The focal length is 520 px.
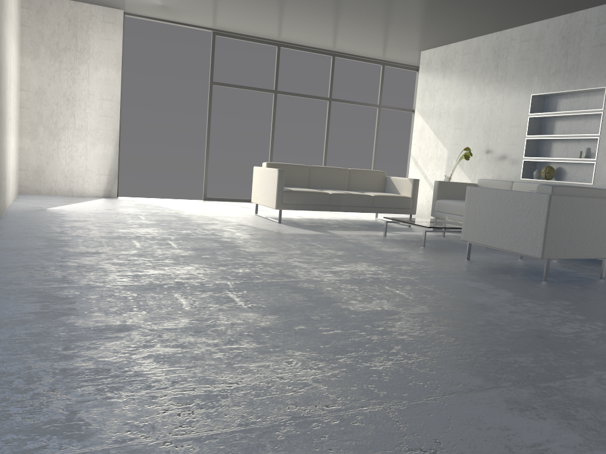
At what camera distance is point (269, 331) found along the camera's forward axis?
208 centimetres

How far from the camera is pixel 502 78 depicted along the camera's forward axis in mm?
6510

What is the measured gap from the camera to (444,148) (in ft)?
24.5

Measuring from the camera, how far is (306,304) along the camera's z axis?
251cm

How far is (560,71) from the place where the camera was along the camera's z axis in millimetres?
5760

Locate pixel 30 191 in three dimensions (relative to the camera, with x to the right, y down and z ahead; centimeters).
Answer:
(-353, -46, 679)

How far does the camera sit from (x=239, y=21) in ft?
23.2

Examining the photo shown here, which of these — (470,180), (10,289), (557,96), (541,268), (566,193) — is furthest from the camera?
(470,180)

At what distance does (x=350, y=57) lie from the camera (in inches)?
339

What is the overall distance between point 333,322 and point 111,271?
1.35 metres

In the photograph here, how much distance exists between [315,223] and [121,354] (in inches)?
174

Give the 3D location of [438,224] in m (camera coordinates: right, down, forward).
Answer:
(1.30, -0.02, 5.01)

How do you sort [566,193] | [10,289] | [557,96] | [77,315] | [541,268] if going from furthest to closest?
[557,96]
[541,268]
[566,193]
[10,289]
[77,315]

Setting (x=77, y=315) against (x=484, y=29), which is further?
(x=484, y=29)

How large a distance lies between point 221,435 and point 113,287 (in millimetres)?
1494

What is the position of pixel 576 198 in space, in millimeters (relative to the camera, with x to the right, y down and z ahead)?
(1859, -195, 3572)

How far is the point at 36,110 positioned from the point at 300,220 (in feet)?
12.1

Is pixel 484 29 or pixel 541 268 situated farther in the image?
pixel 484 29

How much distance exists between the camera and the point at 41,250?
331cm

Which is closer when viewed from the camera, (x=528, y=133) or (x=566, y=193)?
(x=566, y=193)

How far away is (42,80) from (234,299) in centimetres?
558

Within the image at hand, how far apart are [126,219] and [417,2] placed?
3.83 metres

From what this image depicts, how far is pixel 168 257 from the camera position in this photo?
339cm
